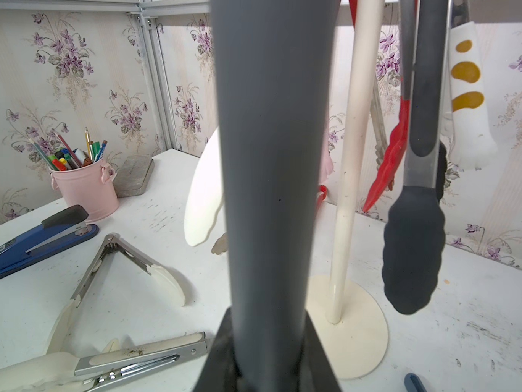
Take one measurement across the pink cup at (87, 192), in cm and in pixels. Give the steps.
True span ≈ 11.1 cm
Edge pixels: (81, 167), (94, 221)
Span in the image = sqrt((94 - 81)^2 + (221 - 167)^2) = 56 px
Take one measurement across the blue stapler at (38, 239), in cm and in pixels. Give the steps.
True span ≈ 5.4 cm
Edge pixels: (33, 228), (47, 257)
Span in the image = sqrt((47 - 33)^2 + (257 - 228)^2) = 32 px
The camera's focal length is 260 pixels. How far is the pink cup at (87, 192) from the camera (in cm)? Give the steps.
Distance = focal length * true span / span in the image = 260 * 11.1 / 56 = 51.5 cm
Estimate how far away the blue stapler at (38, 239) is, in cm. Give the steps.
Distance = focal length * true span / span in the image = 260 * 5.4 / 32 = 43.9 cm
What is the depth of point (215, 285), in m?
0.41
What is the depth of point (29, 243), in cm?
44.0
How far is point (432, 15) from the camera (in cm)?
13.6
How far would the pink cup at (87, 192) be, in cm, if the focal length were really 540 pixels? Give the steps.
Distance = focal length * true span / span in the image = 540 * 11.1 / 56 = 107.0 cm
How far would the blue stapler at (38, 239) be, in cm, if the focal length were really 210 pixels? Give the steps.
Distance = focal length * true span / span in the image = 210 * 5.4 / 32 = 35.4 cm
